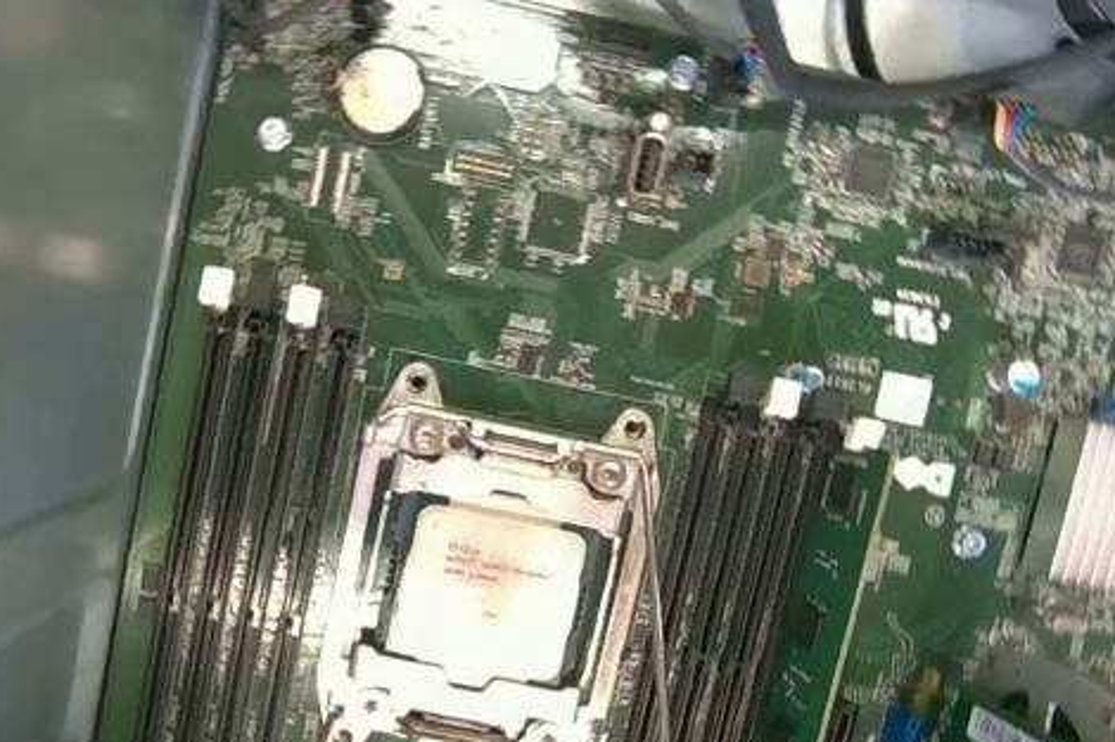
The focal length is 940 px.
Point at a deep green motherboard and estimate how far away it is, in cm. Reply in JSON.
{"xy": [525, 276], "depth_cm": 23.6}
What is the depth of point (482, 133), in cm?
23.3
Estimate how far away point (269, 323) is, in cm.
22.8
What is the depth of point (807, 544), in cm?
23.7
